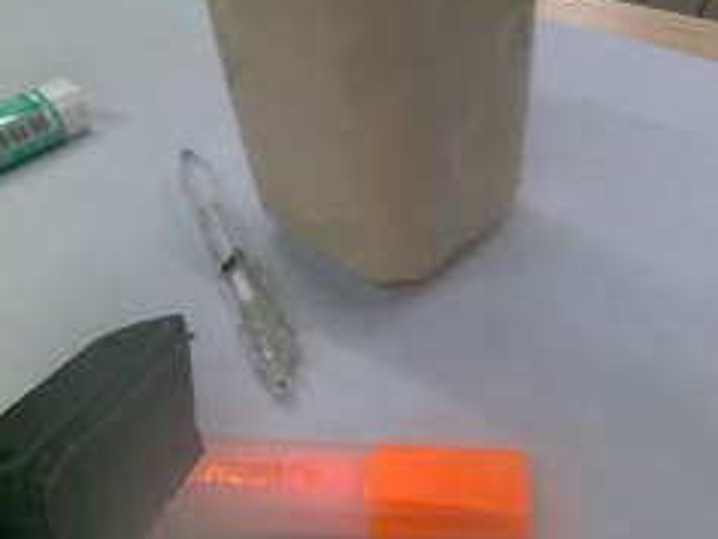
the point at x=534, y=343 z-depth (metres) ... 0.21
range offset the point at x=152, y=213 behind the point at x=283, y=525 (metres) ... 0.11
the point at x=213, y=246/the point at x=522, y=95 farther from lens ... point at x=213, y=246
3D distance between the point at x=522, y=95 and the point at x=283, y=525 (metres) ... 0.15
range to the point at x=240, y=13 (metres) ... 0.19
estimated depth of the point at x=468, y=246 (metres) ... 0.24
